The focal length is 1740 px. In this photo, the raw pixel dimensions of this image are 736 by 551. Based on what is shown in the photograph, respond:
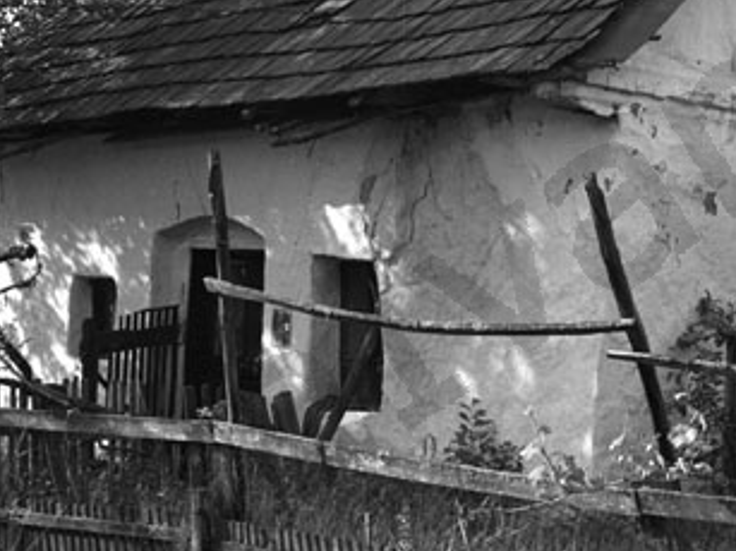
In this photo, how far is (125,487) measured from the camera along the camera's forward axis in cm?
808

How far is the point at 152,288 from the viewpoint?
12.8m

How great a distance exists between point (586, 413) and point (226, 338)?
7.82 ft

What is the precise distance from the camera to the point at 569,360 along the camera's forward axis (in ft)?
32.6

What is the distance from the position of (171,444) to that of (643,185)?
11.8 feet

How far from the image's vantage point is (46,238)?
13.8 m

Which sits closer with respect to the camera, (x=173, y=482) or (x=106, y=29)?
(x=173, y=482)

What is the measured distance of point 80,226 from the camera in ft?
44.3

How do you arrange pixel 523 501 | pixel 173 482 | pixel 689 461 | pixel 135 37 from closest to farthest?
pixel 523 501, pixel 173 482, pixel 689 461, pixel 135 37

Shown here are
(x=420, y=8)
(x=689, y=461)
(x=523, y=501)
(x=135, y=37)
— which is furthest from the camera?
(x=135, y=37)

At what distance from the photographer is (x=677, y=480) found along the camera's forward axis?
892 cm

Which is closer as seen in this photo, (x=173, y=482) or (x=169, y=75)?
(x=173, y=482)

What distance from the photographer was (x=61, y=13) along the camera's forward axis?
14.5 metres

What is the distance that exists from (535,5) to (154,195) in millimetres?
3784

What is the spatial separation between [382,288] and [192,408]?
139 cm

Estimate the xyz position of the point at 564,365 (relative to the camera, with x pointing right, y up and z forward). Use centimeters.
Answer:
(113, -52, 995)

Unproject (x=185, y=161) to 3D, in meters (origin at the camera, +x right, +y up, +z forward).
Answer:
(-1.30, 0.82, 12.57)

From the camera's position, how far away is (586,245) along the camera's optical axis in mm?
9945

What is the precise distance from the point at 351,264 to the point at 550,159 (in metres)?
2.25

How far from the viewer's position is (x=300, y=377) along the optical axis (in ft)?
38.5

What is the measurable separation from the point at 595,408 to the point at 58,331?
5582mm

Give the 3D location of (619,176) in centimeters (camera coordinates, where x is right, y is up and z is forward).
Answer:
(146, 58, 999)
